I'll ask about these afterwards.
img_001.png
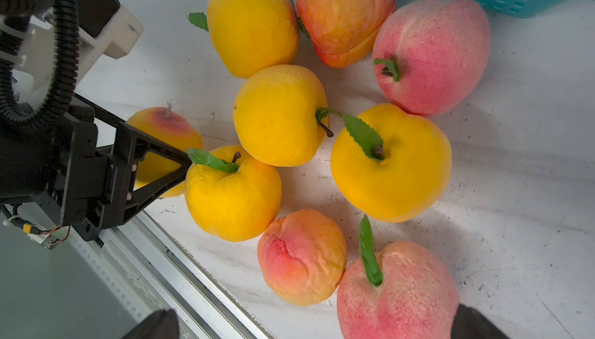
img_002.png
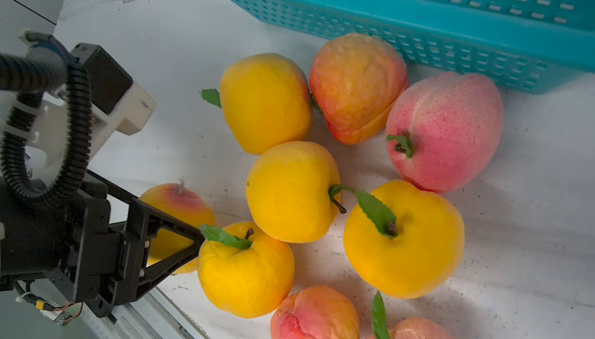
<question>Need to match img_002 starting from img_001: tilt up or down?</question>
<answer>up</answer>
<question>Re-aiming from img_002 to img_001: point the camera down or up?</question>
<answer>down</answer>
